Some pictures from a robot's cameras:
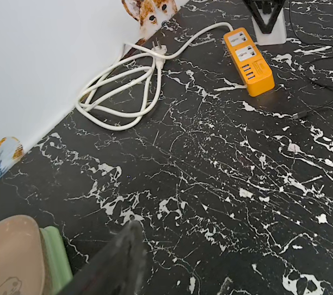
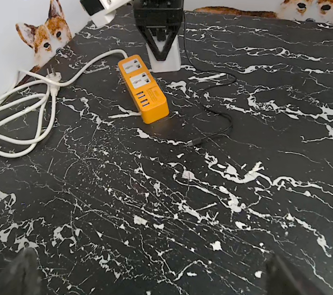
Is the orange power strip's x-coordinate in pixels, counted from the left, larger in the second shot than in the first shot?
No.
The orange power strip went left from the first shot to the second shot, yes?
Yes.
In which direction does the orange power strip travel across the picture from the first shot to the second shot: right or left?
Left.
